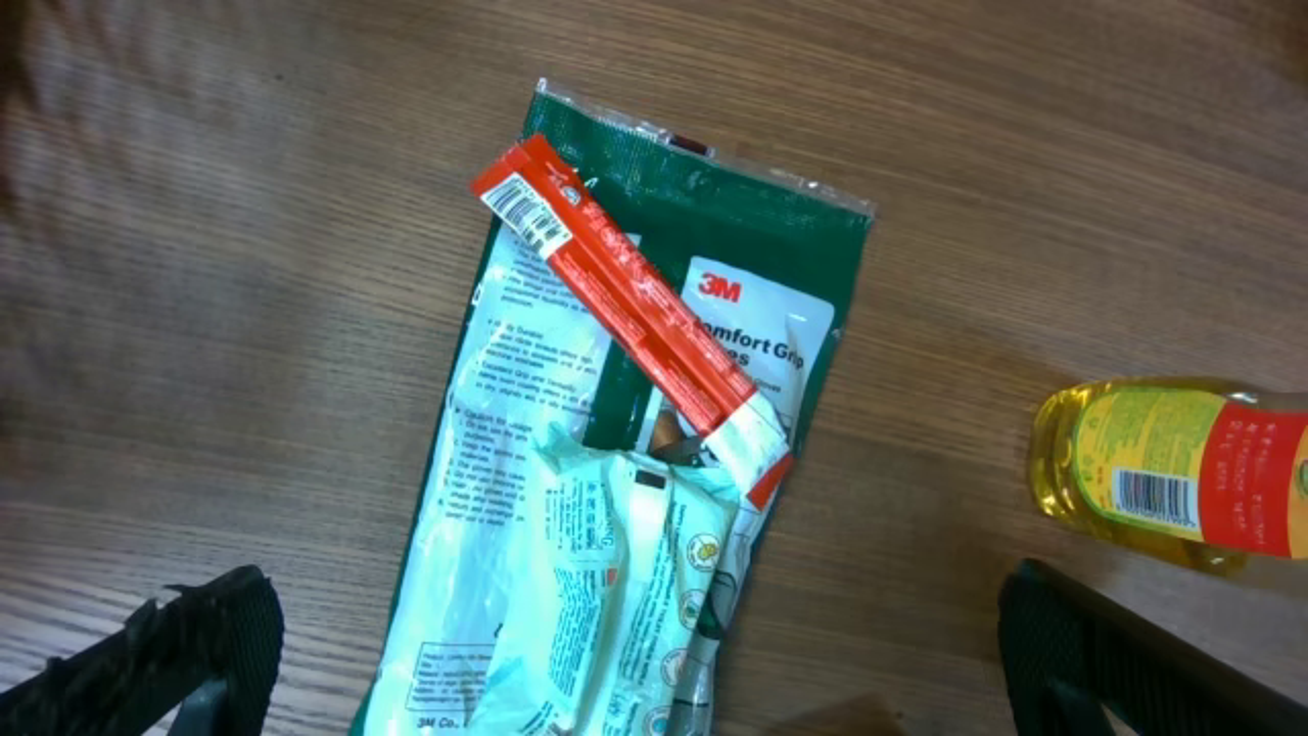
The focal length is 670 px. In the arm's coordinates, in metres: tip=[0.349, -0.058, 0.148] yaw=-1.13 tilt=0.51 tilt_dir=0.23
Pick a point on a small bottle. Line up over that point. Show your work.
Small bottle: at (1170, 456)
Where the gripper would land: (609, 487)
Gap right in the image ≈ 0.184 m
Gap up in the image ≈ 0.012 m
Image right, in the arm's axes = (cos(yaw), sin(yaw)) = (cos(-1.13), sin(-1.13)) = (0.427, -0.904)
Image up, in the arm's axes = (-sin(yaw), cos(yaw)) = (0.904, 0.427)
Move = gap right × image right + gap up × image up = 0.184 × (0.427, -0.904) + 0.012 × (0.904, 0.427) = (0.089, -0.161) m
New position = tip + move = (0.349, -0.058) + (0.089, -0.161) = (0.438, -0.219) m
Distance to move = √(0.089² + (-0.161)²) = 0.184 m
Lined up before the move (within 0.02 m)? 0.184 ≥ 0.02, so no
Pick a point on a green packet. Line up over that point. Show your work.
Green packet: at (751, 236)
Where the gripper would land: (609, 487)
Gap right in the image ≈ 0.056 m
Gap up in the image ≈ 0.093 m
Image right, in the arm's axes = (cos(yaw), sin(yaw)) = (cos(-1.13), sin(-1.13)) = (0.427, -0.904)
Image up, in the arm's axes = (-sin(yaw), cos(yaw)) = (0.904, 0.427)
Move = gap right × image right + gap up × image up = 0.056 × (0.427, -0.904) + 0.093 × (0.904, 0.427) = (0.108, -0.011) m
New position = tip + move = (0.349, -0.058) + (0.108, -0.011) = (0.457, -0.069) m
Distance to move = √(0.108² + (-0.011)²) = 0.109 m
Lined up before the move (within 0.02 m)? 0.109 ≥ 0.02, so no
